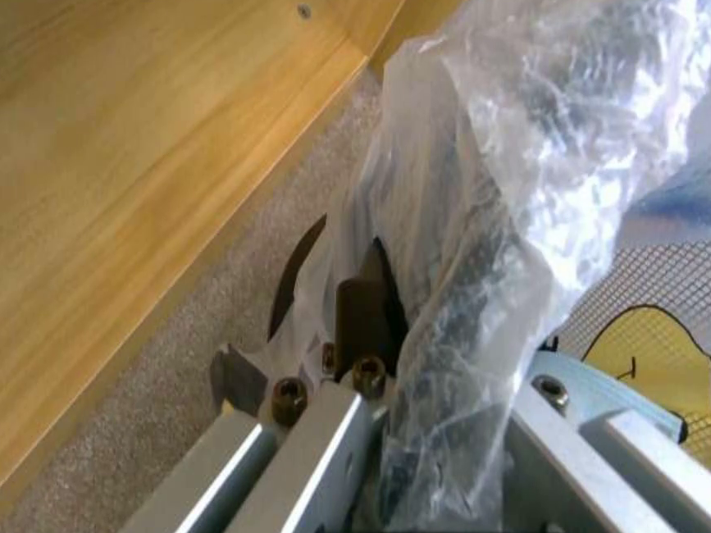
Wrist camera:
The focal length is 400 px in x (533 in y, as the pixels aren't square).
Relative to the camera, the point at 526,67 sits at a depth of 4 in.
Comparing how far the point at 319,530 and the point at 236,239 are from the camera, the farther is the point at 236,239.
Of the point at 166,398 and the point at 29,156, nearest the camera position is the point at 29,156.
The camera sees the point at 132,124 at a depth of 12 in.
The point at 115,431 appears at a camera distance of 13 in.
